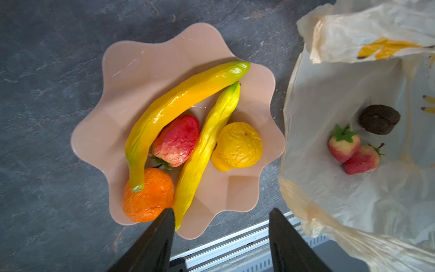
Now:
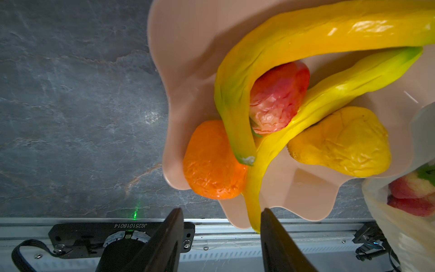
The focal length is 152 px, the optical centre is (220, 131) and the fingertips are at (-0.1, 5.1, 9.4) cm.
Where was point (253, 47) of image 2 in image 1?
[140, 126]
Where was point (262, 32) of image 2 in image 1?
[143, 116]
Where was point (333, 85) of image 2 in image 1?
[209, 117]
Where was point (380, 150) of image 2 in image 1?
[240, 146]
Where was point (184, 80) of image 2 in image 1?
[110, 157]
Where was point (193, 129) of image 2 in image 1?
[126, 182]
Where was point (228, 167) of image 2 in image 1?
[144, 196]
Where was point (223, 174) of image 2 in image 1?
[141, 202]
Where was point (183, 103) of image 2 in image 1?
[114, 169]
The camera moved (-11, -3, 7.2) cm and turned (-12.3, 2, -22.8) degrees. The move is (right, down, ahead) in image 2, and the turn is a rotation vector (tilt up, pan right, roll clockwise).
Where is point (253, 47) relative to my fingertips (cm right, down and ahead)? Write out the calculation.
In image 1: (140, 126)
Lens distortion: small
Without the rotation = (140, 126) rotated by (12.3, -2, 22.8) degrees = (144, 58)
Shift in x = 144 - 253 = -109 px
Pixels from centre = 144 - 220 = -76 px
Depth = (focal length × move right - pixels from centre × move ahead) / shift = (152 × (-11) - (-76) × 7.2) / (-109) = (-1672 - (-547.2)) / (-109) = -1124.8 / (-109) = 10.3 cm
Right of the camera ≈ 2.2 cm
Down from the camera ≈ -5.3 cm
From the fingertips = (right, down, depth) - fingertips = (2.2, -5.3, 10.3) - (-0.1, 5.1, 9.4) = (2.3, -10.4, 0.9) cm
Would closing now pinch that exact spot? no
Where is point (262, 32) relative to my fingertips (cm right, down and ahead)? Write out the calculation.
In image 1: (143, 116)
Lens distortion: small
Without the rotation = (143, 116) rotated by (12.3, -2, 22.8) degrees = (150, 49)
Shift in x = 150 - 262 = -112 px
Pixels from centre = 150 - 220 = -70 px
Depth = (focal length × move right - pixels from centre × move ahead) / shift = (152 × (-11) - (-70) × 7.2) / (-112) = (-1672 - (-504)) / (-112) = -1168 / (-112) = 10.4 cm
Right of the camera ≈ 2.9 cm
Down from the camera ≈ -6.3 cm
From the fingertips = (right, down, depth) - fingertips = (2.9, -6.3, 10.4) - (-0.1, 5.1, 9.4) = (3.0, -11.4, 1.0) cm
Would closing now pinch that exact spot? no
